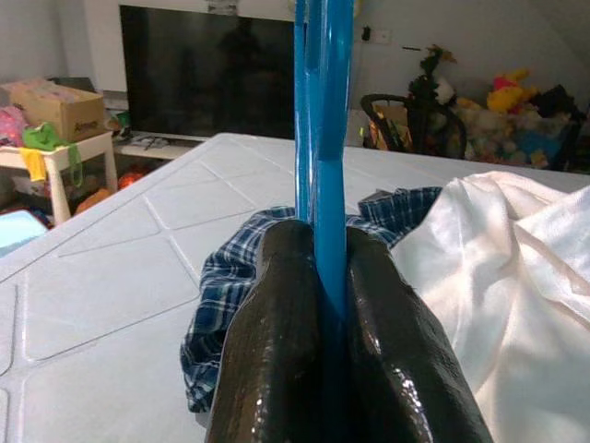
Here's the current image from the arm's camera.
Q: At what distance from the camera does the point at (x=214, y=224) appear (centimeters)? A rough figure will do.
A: ~39 centimeters
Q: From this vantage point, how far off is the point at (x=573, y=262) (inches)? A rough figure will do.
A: ~8 inches
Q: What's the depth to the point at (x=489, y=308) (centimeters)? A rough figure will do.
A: ~18 centimeters
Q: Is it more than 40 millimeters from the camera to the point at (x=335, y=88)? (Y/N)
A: Y
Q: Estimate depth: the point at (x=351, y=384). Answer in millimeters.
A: ~64 millimeters
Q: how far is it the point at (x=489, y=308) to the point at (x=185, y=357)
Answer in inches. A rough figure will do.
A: ~6 inches
